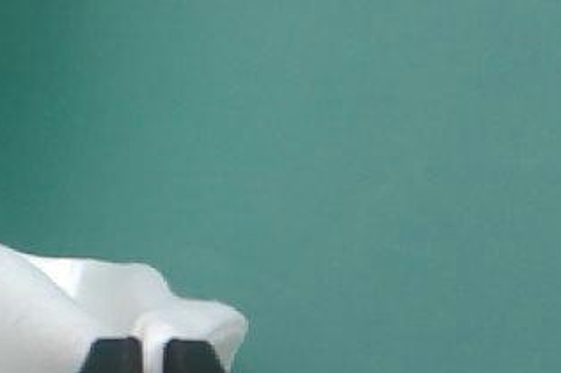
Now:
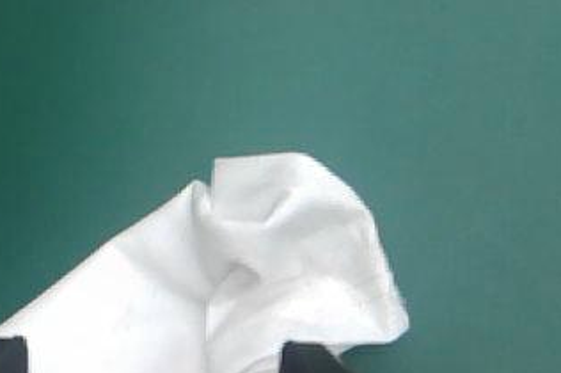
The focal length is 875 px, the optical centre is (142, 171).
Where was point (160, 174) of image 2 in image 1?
[134, 114]
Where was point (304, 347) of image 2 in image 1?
on the gripper
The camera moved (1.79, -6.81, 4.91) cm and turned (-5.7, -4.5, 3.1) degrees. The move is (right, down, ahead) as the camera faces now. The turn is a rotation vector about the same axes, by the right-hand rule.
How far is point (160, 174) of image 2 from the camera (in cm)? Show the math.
In image 1: (134, 114)
Lens distortion: small
With the camera's turn undone = (134, 114) rotated by (5.7, 4.5, -3.1) degrees = (198, 24)
Shift in y = 24 - 174 = -150 px
Pixels from centre = 24 - 171 = -147 px
Depth = (focal length · move down - pixels from centre · move ahead) / shift = (875 · (-6.81) - (-147) · 4.91) / (-150) = (-5958.75 - (-721.77)) / (-150) = -5236.98 / (-150) = 34.9 cm
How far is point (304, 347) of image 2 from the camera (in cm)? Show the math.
In image 1: it moves with the camera, so can't triangulate
Estimated depth ≈ 11.7 cm
